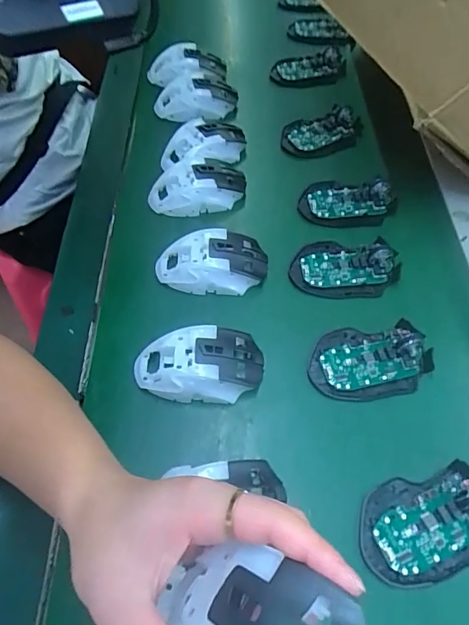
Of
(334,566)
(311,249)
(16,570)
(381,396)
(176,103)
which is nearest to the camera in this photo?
(334,566)

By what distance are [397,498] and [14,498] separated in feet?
1.025

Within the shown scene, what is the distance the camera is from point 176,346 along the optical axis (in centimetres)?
41.2

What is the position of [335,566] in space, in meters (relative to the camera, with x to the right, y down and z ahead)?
(0.045, 0.112, 0.198)

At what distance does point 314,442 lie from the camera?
39.4 cm

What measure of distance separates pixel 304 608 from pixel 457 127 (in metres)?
0.459

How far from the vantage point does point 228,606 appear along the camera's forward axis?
196 millimetres

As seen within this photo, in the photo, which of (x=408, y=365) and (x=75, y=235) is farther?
(x=75, y=235)

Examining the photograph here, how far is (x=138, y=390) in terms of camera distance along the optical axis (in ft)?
1.383

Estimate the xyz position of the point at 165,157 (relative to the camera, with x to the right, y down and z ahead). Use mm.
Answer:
(-90, -202, 587)

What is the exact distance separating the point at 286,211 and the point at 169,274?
0.579 ft

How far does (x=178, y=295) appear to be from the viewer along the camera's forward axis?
18.97 inches

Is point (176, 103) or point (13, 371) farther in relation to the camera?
point (176, 103)

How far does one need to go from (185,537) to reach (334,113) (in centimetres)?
57.8

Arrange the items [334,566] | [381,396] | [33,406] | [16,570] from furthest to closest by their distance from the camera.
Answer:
[381,396]
[16,570]
[33,406]
[334,566]

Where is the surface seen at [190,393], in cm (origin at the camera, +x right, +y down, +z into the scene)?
(-4.0, 7.2, 40.1)

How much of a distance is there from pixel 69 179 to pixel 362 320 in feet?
1.561

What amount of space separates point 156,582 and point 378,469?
9.18 inches

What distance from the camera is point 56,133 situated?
2.147 ft

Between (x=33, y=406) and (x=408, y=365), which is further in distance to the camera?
(x=408, y=365)

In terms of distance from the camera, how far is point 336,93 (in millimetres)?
669

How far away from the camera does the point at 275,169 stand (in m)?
0.620

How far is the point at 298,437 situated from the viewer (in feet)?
1.303
